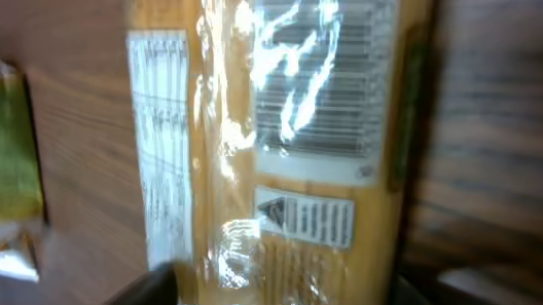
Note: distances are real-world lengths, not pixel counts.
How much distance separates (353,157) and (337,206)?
0.012 metres

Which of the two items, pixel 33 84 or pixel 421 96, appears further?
pixel 33 84

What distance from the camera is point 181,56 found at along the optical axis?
3.31 inches

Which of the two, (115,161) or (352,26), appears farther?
(115,161)

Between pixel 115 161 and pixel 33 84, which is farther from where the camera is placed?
pixel 33 84

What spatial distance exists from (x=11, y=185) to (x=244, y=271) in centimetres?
24.1

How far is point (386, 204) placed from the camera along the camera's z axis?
0.244 ft

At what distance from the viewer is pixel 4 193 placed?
0.794 ft

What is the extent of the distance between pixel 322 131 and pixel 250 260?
38mm

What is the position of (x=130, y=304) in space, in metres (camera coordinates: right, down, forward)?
(-0.029, 0.031, 0.068)

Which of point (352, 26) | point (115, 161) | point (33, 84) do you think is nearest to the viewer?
point (352, 26)

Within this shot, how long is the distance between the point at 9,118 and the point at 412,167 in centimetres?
26.3

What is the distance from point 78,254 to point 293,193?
0.763 ft

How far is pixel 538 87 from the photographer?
0.217 feet

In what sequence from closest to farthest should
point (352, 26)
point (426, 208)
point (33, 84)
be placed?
point (352, 26) → point (426, 208) → point (33, 84)

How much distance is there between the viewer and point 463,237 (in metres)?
0.080

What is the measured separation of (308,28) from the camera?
6.5cm

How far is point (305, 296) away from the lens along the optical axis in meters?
0.080

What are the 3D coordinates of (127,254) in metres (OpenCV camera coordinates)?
(-0.084, 0.060, 0.195)

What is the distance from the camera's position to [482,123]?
0.073 metres

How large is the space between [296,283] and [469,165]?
50 mm

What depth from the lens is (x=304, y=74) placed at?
0.068 meters

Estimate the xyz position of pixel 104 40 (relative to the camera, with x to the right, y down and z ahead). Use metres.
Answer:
(-0.081, -0.054, 0.164)
